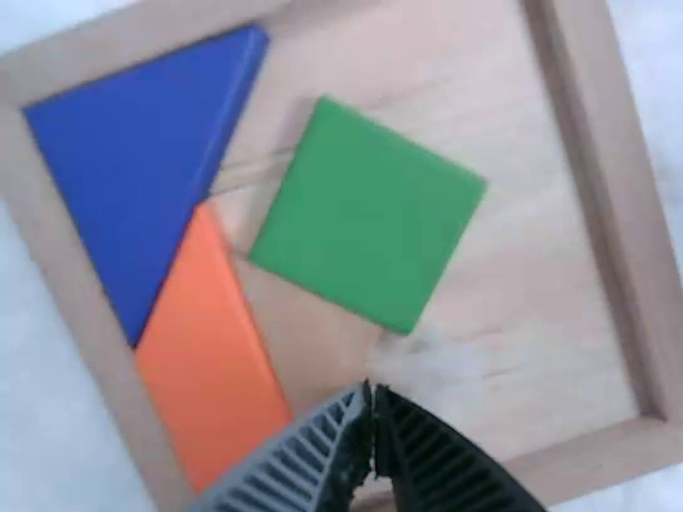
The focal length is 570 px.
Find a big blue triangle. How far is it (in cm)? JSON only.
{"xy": [138, 151], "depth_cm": 11.4}
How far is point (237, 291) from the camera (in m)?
0.122
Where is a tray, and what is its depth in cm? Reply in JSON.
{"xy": [604, 187], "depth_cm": 11.6}
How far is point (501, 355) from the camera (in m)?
0.130
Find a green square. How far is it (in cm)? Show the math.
Location: (367, 213)
Opposite edges: (283, 176), (449, 258)
Apparent size = √((449 − 283)² + (258 − 176)²) = 185 px
Physical size ≈ 3.8 cm
Depth = focal length × physical size ÷ apparent size = 570 × 3.8 ÷ 185 = 11.7 cm
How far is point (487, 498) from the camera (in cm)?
9.5
